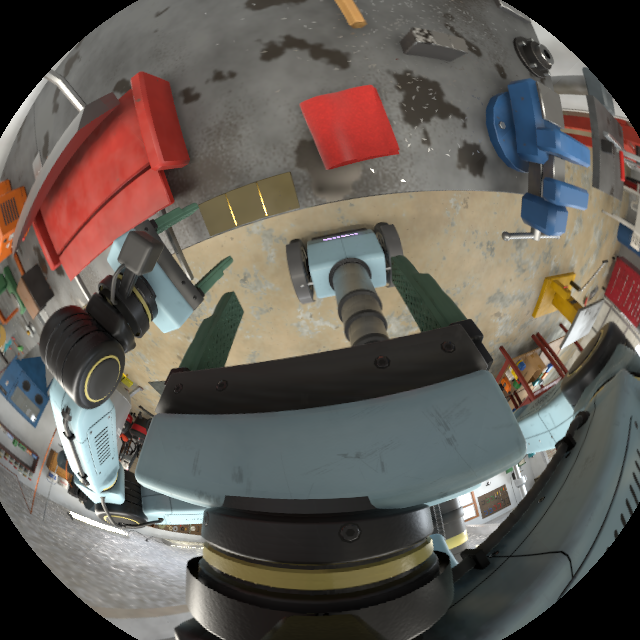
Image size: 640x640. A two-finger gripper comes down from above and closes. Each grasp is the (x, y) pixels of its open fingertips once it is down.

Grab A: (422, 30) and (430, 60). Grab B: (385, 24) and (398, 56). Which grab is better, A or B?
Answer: A

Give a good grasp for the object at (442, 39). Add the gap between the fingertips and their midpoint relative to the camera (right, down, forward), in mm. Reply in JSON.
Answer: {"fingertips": [[411, 25], [440, 65]], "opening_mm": 87, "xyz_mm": [159, -411, 108]}

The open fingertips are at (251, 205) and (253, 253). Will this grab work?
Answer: No

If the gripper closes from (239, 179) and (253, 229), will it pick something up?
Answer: Yes

